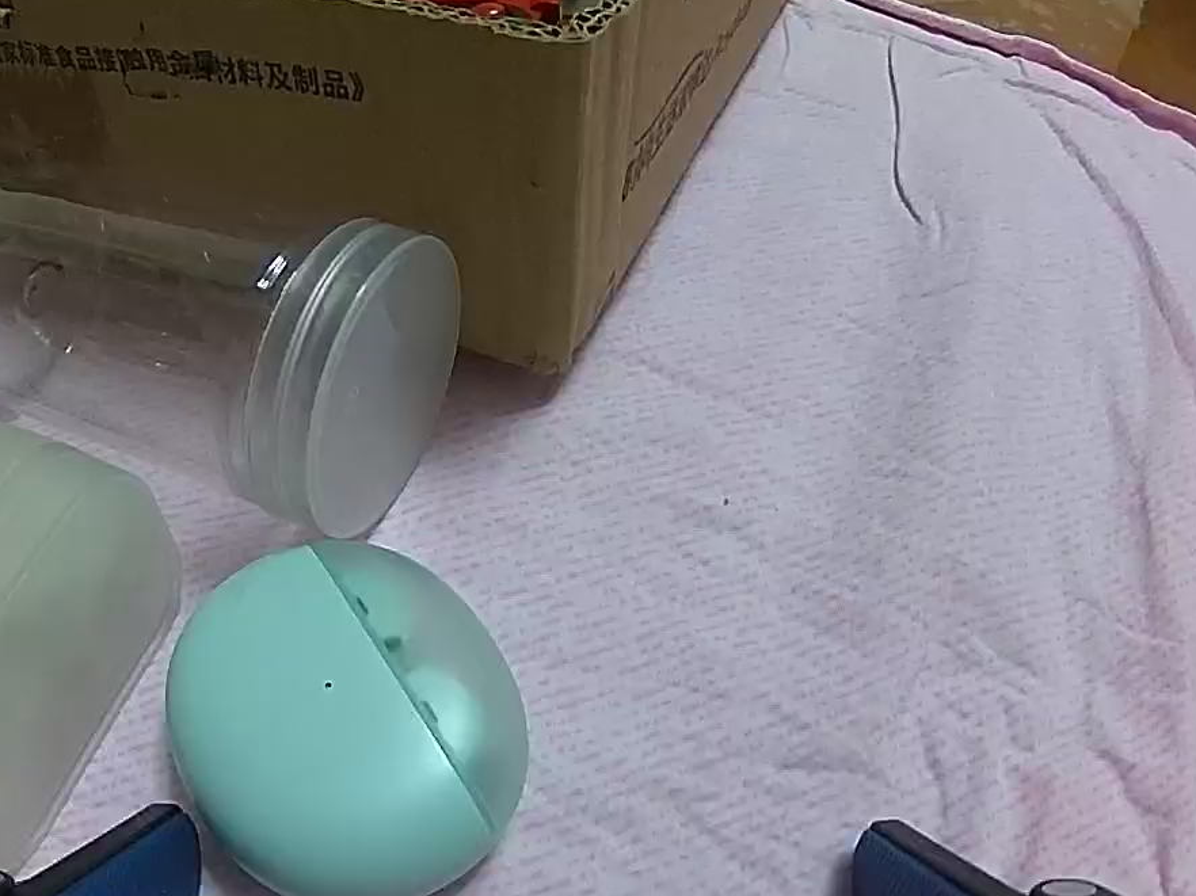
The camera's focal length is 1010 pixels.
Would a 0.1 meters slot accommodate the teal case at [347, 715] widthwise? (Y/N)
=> Y
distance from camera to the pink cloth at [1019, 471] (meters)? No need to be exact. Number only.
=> 0.19
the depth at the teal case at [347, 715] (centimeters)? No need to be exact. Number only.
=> 14
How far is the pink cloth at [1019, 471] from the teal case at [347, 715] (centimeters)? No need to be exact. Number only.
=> 14
